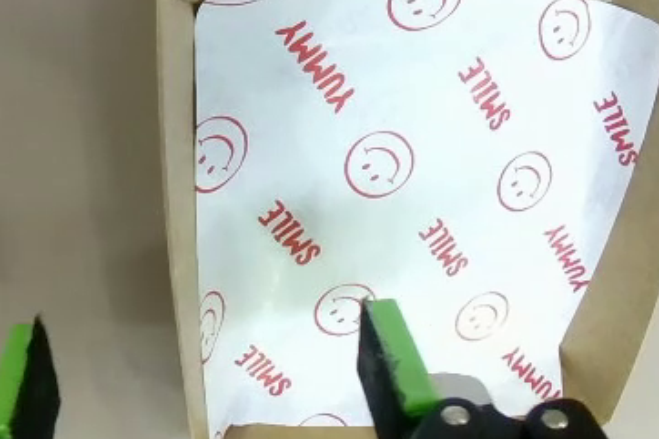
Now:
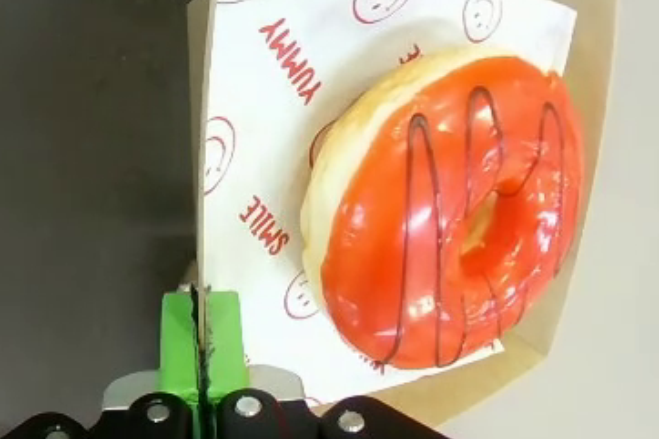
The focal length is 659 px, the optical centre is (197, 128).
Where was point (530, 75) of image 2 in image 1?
moved
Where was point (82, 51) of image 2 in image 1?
out of view
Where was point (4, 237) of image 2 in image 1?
out of view
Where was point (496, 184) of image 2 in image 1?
moved
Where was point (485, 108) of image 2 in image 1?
moved
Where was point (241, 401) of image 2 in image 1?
on the gripper
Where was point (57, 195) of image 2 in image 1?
out of view
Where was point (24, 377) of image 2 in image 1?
out of view
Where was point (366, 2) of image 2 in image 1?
moved
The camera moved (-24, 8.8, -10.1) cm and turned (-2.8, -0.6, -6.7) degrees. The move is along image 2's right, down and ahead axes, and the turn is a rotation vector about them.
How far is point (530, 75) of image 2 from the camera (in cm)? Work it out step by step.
In image 1: it moved, so can't triangulate
Estimated depth ≈ 14.7 cm
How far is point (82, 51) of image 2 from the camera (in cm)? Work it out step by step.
In image 1: out of view, so can't triangulate
Estimated depth ≈ 26.7 cm
